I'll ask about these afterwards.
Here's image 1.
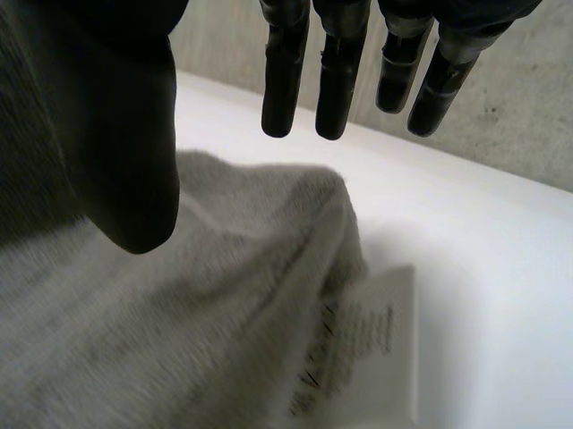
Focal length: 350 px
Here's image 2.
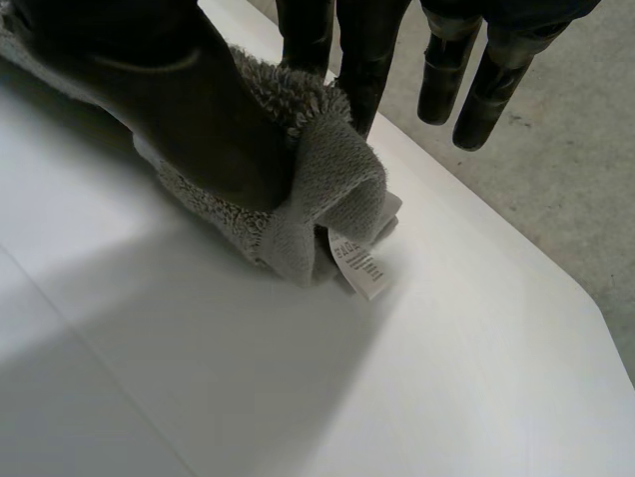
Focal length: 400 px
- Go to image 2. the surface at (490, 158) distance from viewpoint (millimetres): 543
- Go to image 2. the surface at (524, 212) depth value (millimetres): 541
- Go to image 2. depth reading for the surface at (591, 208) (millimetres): 504
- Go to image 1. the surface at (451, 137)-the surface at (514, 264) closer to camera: surface at (514, 264)
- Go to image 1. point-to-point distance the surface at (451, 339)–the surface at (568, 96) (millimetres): 400
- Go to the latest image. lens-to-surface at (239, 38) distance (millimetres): 447
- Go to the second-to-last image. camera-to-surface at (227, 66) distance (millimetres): 783
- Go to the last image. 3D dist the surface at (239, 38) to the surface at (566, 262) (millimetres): 511
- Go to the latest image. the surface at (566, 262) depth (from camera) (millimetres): 535
